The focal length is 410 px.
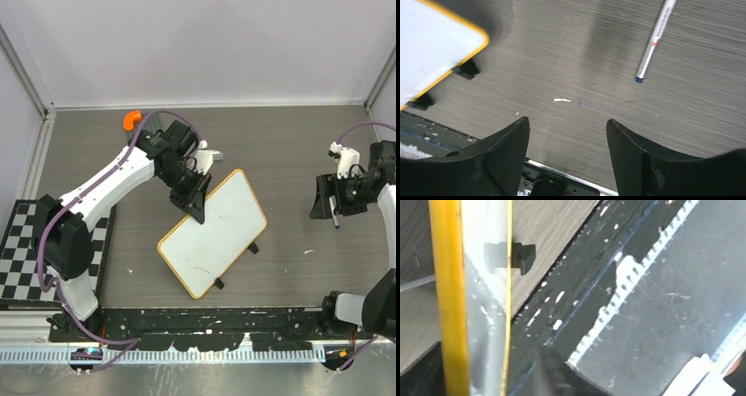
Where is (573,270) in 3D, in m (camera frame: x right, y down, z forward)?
(-0.001, -0.026, 0.403)

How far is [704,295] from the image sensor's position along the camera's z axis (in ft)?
2.013

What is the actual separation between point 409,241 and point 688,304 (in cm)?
42.7

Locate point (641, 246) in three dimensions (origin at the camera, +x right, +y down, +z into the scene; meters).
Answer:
(0.070, -0.055, 0.452)

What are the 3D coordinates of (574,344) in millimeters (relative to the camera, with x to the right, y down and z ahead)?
(0, 51, 455)

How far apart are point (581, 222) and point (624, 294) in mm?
126

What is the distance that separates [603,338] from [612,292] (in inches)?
2.49

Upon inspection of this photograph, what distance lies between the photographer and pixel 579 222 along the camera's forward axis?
378mm

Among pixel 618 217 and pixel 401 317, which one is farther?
pixel 618 217

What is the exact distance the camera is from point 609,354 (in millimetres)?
518

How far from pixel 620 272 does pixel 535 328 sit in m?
0.115

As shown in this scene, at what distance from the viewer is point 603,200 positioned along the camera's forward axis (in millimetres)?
387

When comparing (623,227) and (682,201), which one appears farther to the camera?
(682,201)

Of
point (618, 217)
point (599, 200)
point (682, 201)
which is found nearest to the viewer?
point (599, 200)

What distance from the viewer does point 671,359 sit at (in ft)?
2.114

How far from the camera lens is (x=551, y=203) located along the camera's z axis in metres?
0.343

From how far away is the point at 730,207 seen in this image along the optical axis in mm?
547

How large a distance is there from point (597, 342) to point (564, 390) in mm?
391

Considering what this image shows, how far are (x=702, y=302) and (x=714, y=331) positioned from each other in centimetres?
10.7

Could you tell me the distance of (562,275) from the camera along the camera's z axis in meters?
0.394

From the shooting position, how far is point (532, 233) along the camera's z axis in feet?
1.128

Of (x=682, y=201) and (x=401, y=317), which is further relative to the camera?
(x=682, y=201)

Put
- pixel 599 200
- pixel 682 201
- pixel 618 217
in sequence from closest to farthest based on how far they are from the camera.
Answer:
pixel 599 200
pixel 618 217
pixel 682 201
